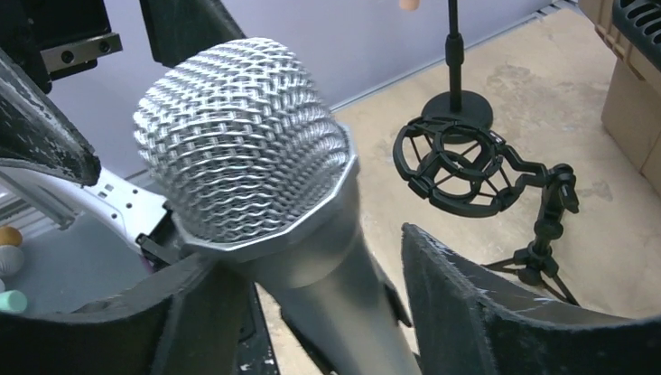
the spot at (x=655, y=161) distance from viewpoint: 18 inches
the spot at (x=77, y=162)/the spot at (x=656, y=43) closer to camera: the spot at (x=77, y=162)
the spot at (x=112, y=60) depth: 23 inches
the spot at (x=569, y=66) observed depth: 25 inches
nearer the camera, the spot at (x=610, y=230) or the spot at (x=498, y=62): the spot at (x=610, y=230)
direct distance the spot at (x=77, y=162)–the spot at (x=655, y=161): 22 inches
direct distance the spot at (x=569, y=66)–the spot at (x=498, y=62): 4 inches
